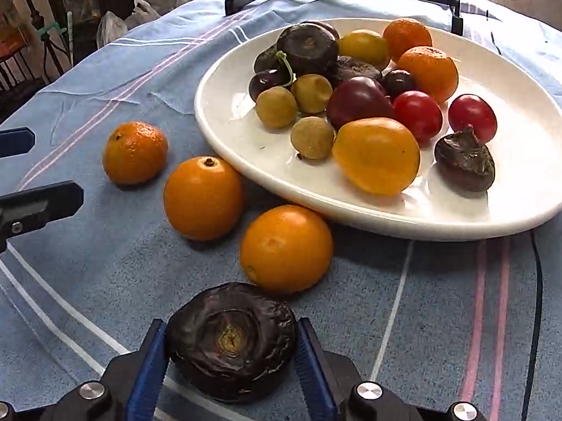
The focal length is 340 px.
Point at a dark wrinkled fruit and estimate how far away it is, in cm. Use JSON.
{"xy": [232, 349], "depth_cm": 10.9}
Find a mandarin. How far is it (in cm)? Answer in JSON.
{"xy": [135, 152], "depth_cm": 18.8}
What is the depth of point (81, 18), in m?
1.337
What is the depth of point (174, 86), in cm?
26.5
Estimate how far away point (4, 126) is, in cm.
33.3
